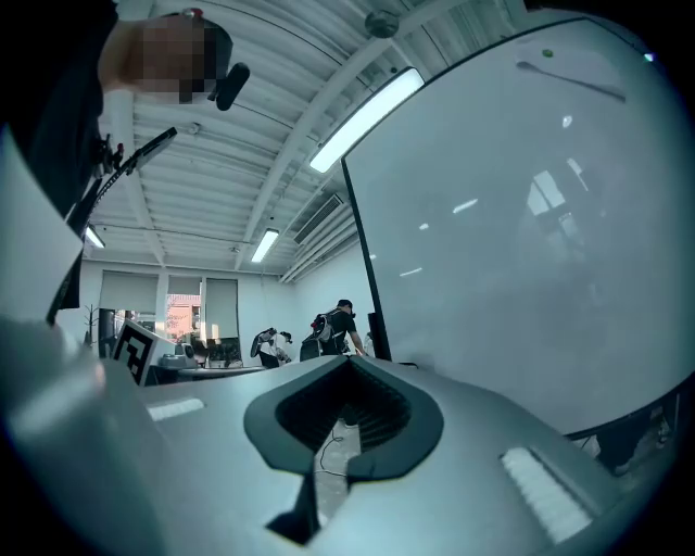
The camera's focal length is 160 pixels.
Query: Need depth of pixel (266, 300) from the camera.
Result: about 3.93 m
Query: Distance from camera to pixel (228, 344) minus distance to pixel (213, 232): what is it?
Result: about 0.88 m
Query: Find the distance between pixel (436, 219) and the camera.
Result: about 0.30 m
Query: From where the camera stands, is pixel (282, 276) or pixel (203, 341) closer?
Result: pixel (203, 341)
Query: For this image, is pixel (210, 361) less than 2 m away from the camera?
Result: no
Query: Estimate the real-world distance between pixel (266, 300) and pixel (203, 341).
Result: about 1.78 m
